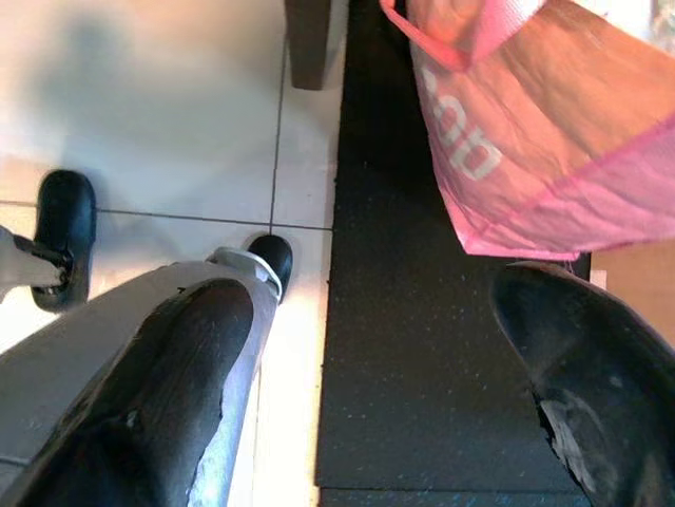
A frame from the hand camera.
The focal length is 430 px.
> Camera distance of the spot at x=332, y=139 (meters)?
0.596
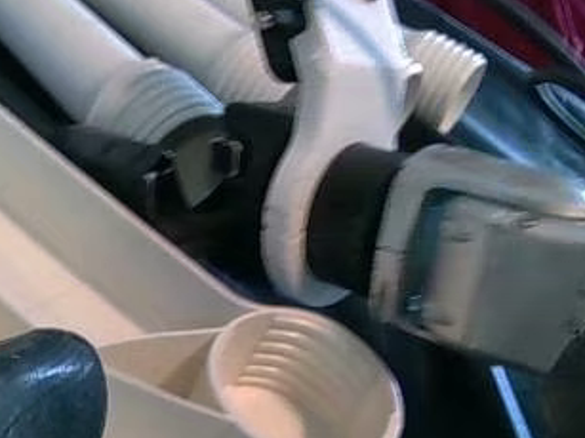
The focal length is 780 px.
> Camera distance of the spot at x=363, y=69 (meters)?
0.240
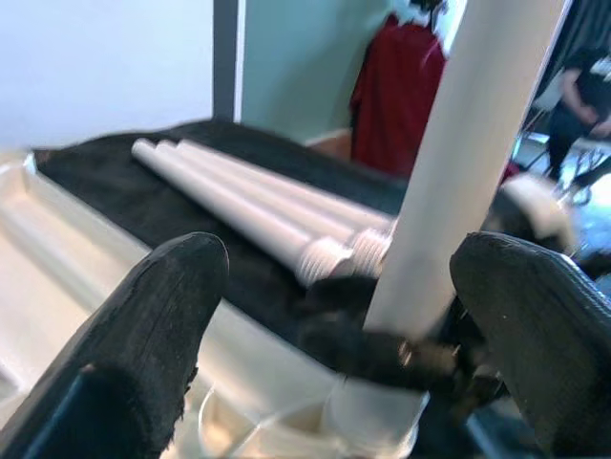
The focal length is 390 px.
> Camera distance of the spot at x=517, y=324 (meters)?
0.075
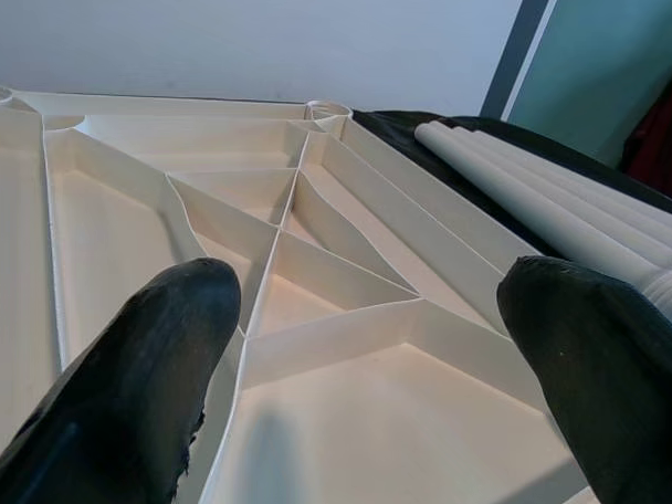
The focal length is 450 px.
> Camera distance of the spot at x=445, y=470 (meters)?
0.180
